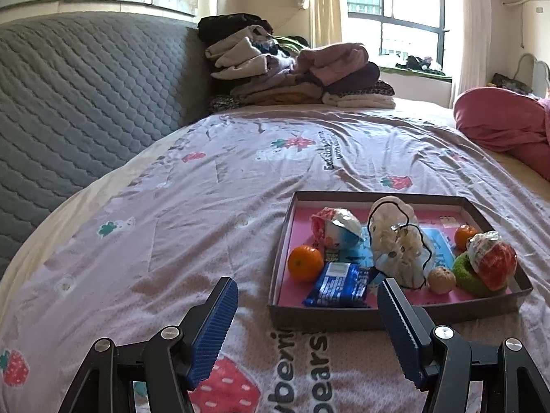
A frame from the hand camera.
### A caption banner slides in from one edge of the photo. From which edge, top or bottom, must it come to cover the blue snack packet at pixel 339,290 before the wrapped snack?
Bottom

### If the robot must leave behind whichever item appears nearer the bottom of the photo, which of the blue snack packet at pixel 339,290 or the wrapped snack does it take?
The wrapped snack

